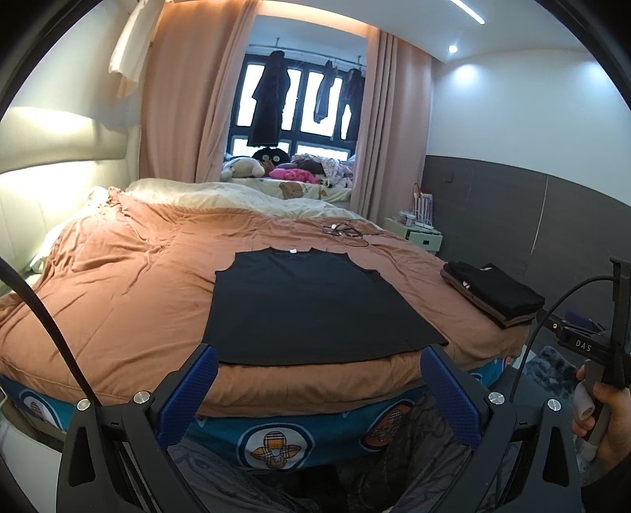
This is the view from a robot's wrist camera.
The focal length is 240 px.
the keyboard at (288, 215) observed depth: can't see any keyboard
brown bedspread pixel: (118, 300)
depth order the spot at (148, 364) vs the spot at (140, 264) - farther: the spot at (140, 264)
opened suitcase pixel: no opened suitcase in this image
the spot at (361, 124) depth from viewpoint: 63.6 inches
